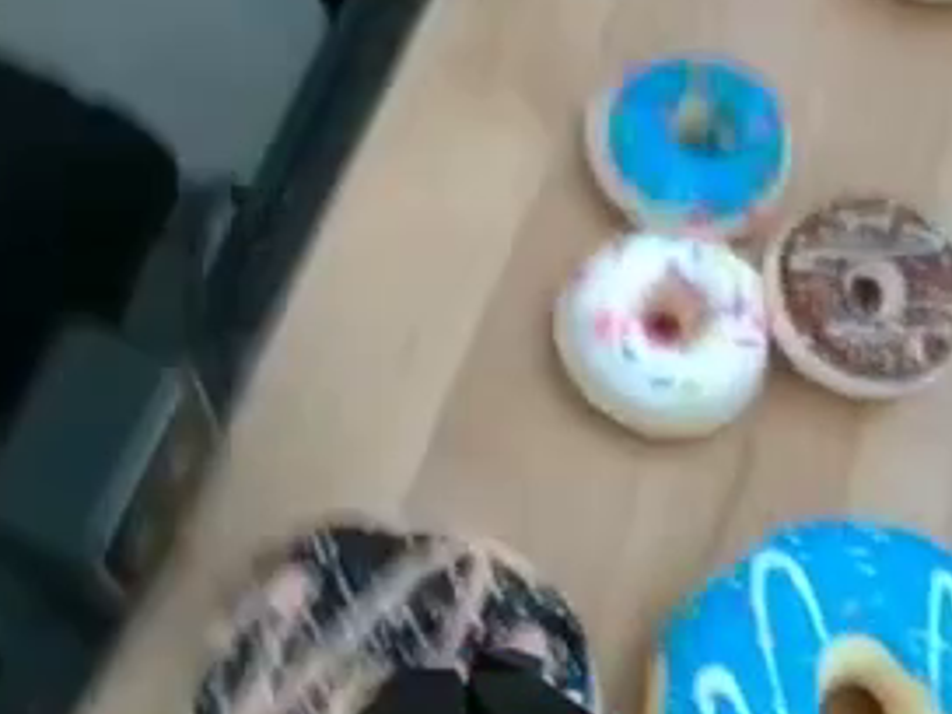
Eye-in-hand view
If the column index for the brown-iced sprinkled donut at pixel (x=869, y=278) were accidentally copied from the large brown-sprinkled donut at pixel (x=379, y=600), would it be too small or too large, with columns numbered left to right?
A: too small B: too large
A
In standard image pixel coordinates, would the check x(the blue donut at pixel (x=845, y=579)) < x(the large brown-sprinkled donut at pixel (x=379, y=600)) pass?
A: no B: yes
A
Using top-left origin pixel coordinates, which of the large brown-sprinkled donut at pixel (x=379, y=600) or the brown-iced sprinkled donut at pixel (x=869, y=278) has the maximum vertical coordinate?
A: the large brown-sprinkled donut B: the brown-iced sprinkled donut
A
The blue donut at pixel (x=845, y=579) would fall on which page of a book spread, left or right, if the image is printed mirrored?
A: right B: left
B
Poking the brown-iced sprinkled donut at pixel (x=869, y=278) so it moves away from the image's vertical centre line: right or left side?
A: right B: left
B
